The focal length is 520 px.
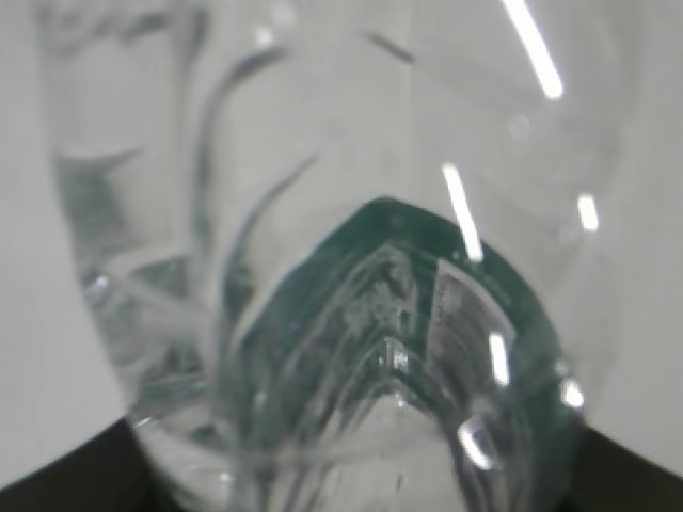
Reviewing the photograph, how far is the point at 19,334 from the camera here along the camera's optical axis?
0.358m

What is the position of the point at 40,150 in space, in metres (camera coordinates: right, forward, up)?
(-0.206, 0.357, 0.058)

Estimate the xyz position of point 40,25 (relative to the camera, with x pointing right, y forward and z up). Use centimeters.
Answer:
(-19.9, 34.6, 13.9)

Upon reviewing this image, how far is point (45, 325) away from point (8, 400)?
0.176 ft

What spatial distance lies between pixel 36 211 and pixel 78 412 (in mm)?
140

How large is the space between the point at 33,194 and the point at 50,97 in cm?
6.7

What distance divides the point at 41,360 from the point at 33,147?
5.71 inches

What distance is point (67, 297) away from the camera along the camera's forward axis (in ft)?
1.194

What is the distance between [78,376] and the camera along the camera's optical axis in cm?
36.3

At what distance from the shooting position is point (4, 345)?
0.352m

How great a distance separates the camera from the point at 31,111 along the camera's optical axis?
1.145 feet

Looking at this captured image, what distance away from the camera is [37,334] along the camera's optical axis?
1.194 ft

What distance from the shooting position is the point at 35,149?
0.354 meters

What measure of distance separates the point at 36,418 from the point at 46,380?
2.7 cm

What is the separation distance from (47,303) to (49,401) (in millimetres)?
68

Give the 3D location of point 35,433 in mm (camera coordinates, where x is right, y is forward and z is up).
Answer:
(-213, 366, -136)

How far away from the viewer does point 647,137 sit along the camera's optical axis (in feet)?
0.951

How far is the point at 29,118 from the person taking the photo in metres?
0.348
